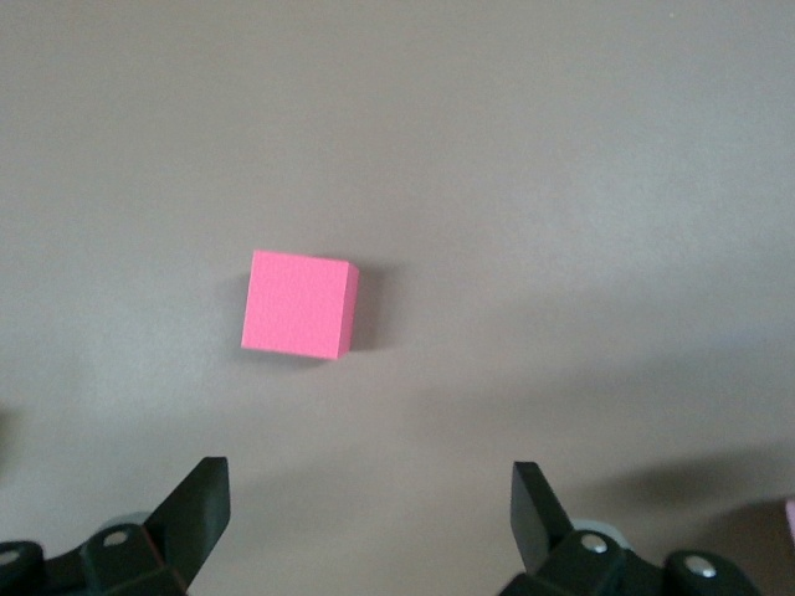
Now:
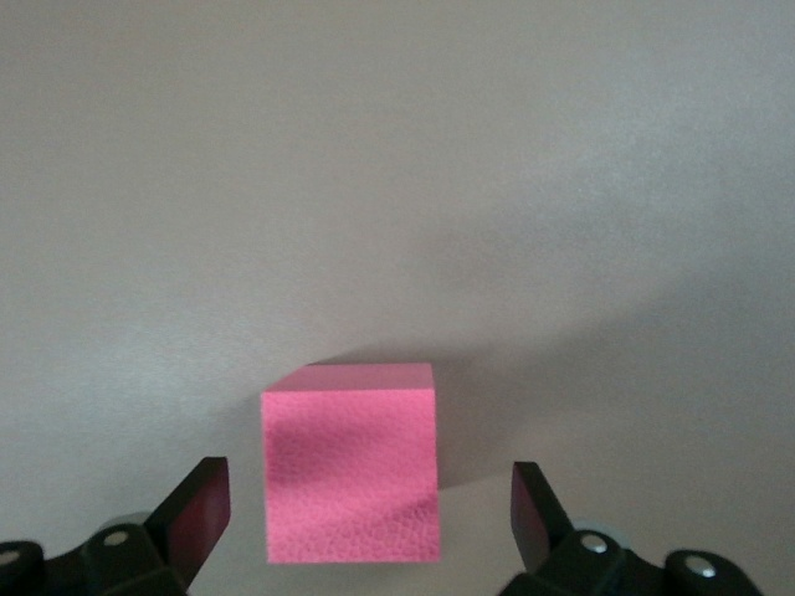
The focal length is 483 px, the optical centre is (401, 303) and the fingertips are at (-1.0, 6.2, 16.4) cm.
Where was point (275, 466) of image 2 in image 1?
[254, 292]
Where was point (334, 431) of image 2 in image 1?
[291, 279]
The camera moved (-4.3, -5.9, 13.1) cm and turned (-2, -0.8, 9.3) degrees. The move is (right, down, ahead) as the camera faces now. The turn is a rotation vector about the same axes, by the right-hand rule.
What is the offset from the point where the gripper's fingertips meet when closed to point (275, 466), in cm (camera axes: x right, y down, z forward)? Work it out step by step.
Match in image 1: (254, 292)
Lens distortion: small
Corrected for the turn = (254, 292) rotated by (2, 0.8, -9.3) degrees = (260, 299)
Shift in y = 299 − 466 = -167 px
Pixels from centre = 299 − 303 = -4 px
Depth = (focal length × move down − pixels from centre × move ahead) / shift = (483 × (-5.9) − (-4) × 13.1) / (-167) = (-2849.7 − (-52.4)) / (-167) = -2797.3 / (-167) = 16.8 cm
Right of the camera = (x − centre x) × depth / focal length = (275 − 401) × 16.8 / 483 = -4.4 cm
Down from the camera = (y − centre y) × depth / focal length = (466 − 303) × 16.8 / 483 = 5.7 cm
From the fingertips = (right, down, depth) − fingertips = (-4.4, 5.7, 16.8) − (-1.0, 6.2, 16.4) = (-3.4, -0.5, 0.4) cm
Between the fingers? maybe
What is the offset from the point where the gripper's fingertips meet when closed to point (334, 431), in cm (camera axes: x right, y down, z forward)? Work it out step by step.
Match in image 1: (291, 279)
Lens distortion: small
Corrected for the turn = (291, 279) rotated by (2, 0.8, -9.3) degrees = (294, 280)
Shift in y = 280 − 431 = -151 px
Pixels from centre = 280 − 303 = -23 px
Depth = (focal length × move down − pixels from centre × move ahead) / shift = (483 × (-5.9) − (-23) × 13.1) / (-151) = (-2849.7 − (-301.3)) / (-151) = -2548.4 / (-151) = 16.9 cm
Right of the camera = (x − centre x) × depth / focal length = (334 − 401) × 16.9 / 483 = -2.3 cm
Down from the camera = (y − centre y) × depth / focal length = (431 − 303) × 16.9 / 483 = 4.5 cm
From the fingertips = (right, down, depth) − fingertips = (-2.3, 4.5, 16.9) − (-1.0, 6.2, 16.4) = (-1.3, -1.7, 0.5) cm
Between the fingers? maybe
